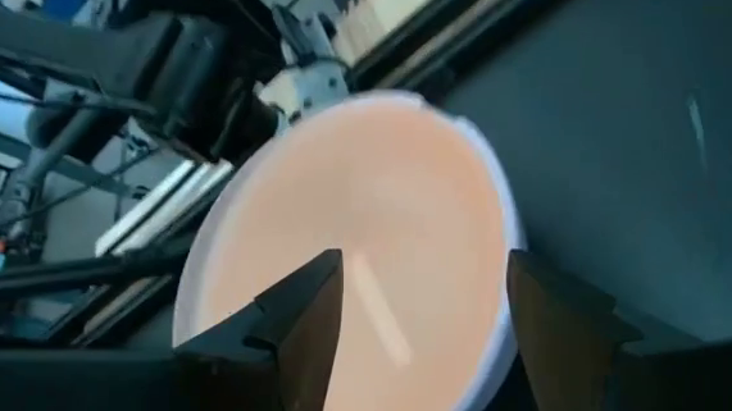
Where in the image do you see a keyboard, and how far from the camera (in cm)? no keyboard in this image
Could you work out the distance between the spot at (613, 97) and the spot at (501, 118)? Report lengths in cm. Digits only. 6.3
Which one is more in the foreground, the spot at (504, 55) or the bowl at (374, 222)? bowl at (374, 222)
